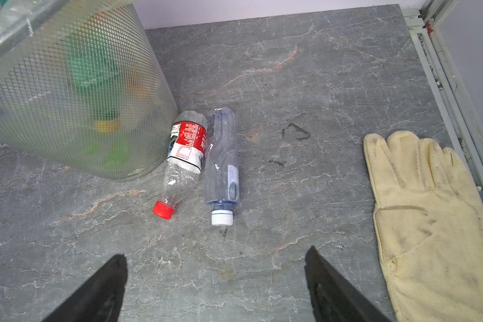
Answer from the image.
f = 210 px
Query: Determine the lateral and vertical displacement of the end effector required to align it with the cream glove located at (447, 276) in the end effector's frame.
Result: Right 29.3 cm, then down 16.9 cm
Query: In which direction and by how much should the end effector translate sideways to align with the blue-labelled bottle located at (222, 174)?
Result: Right 1.3 cm
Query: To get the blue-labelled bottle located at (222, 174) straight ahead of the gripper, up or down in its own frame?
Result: Down
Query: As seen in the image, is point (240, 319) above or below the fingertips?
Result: Below
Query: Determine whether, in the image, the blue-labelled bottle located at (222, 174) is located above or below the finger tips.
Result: Above
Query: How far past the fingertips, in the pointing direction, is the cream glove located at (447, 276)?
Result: About 10.3 cm
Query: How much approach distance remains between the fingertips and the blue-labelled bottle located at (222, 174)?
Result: About 20.9 cm
